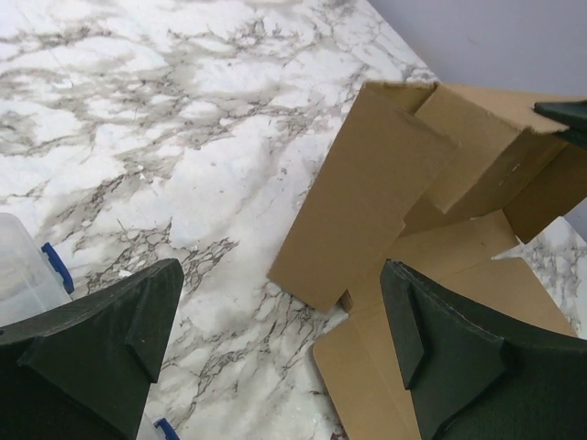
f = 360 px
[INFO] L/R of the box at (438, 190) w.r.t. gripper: right
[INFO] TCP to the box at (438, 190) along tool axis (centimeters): 7.4
